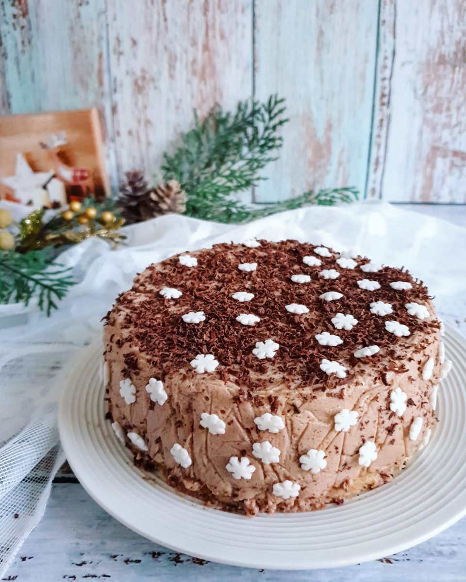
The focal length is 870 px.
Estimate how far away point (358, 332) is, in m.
0.529
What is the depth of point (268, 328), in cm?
54.0
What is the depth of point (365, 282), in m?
0.595
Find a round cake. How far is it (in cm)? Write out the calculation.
Position in the image: (274, 372)
Edges: (106, 372), (446, 372)
Size in pixels = 446 − 106 = 340 px
Real size ≈ 20.0 cm
Depth = focal length × real size ÷ size in pixels = 870 × 20.0 ÷ 340 = 51.2 cm
